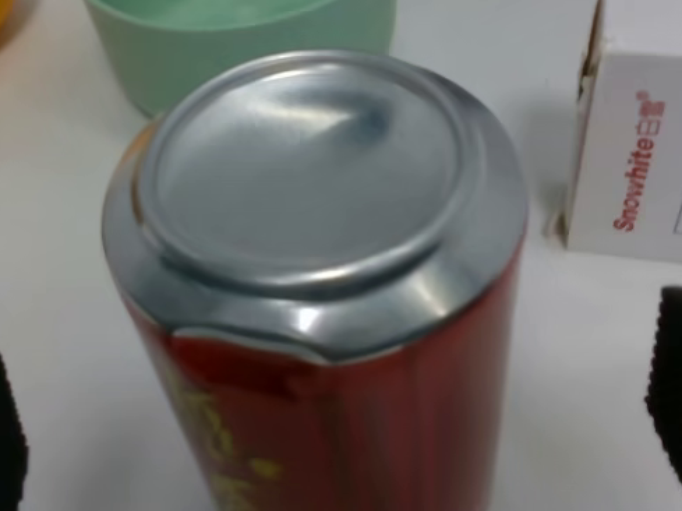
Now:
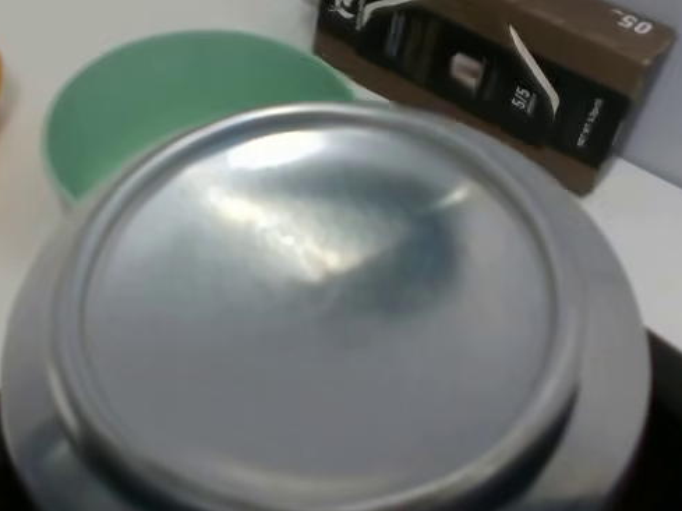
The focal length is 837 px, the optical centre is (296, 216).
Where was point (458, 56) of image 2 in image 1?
out of view
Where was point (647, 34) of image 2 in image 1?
out of view
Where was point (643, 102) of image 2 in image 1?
out of view
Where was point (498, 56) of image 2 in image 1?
out of view
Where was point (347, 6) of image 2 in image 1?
out of view
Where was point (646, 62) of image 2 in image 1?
out of view
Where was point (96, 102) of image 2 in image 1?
out of view
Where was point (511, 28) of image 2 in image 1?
out of view
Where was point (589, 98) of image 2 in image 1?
out of view
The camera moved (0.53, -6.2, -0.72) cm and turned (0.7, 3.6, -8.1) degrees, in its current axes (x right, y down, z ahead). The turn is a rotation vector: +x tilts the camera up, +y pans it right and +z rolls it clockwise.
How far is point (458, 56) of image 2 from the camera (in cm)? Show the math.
Same point in image 1: out of view, so can't triangulate
Depth by eye: about 33.7 cm
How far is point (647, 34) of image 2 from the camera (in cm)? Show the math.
Same point in image 1: out of view, so can't triangulate
Depth by eye: about 29.4 cm
